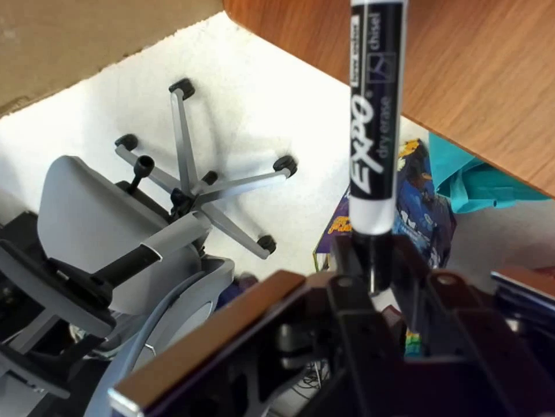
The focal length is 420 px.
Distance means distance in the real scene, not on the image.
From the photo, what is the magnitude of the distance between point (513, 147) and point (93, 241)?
1.04 metres

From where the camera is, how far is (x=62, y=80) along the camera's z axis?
0.674ft

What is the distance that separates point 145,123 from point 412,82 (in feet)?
4.59

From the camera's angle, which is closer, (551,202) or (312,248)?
(551,202)

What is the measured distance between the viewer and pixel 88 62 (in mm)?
216

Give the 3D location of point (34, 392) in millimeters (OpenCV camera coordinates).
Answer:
(-1282, 975, 2320)

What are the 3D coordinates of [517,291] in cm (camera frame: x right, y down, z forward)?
(6.7, 2.3, 11.6)

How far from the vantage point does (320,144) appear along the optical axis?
126.1cm

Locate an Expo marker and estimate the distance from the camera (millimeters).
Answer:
(375, 121), 136 millimeters

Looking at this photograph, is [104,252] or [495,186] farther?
[104,252]

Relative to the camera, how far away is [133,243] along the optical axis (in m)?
1.04

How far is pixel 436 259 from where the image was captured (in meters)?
0.92

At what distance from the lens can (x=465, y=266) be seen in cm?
127.5

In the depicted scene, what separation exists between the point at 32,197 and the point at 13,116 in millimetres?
551

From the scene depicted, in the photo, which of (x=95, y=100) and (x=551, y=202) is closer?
(x=551, y=202)

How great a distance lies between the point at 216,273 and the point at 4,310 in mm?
1751

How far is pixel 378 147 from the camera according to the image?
0.14m

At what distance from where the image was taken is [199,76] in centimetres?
129.6
